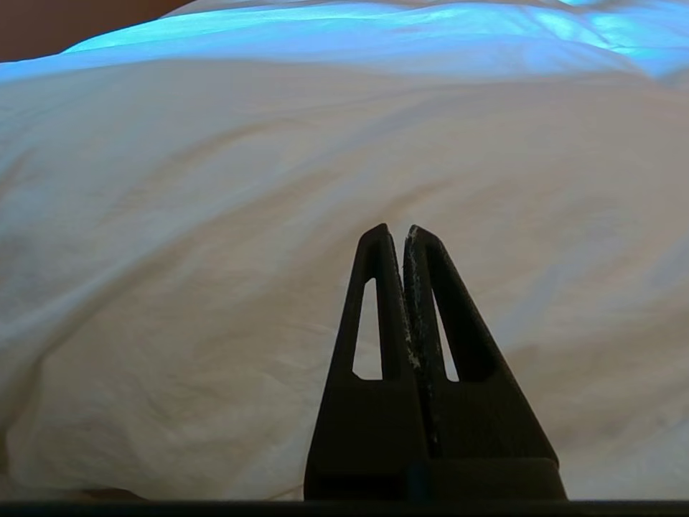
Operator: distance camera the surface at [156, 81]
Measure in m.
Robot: 0.463 m.
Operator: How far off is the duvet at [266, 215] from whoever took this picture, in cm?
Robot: 35.4 cm.
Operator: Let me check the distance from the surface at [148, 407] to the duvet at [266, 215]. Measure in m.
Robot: 0.182 m.
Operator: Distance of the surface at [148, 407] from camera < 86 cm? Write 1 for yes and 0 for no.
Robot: 1
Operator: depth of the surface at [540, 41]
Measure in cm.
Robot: 66.4 cm.
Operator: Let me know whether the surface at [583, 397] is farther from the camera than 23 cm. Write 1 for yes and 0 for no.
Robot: 1
